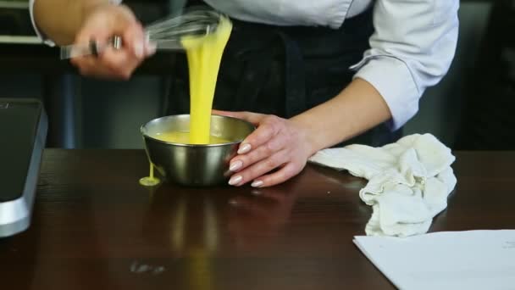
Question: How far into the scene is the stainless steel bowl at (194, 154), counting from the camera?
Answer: about 1.53 meters

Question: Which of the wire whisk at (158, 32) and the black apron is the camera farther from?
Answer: the black apron

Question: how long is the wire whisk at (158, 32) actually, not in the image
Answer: about 0.27 meters

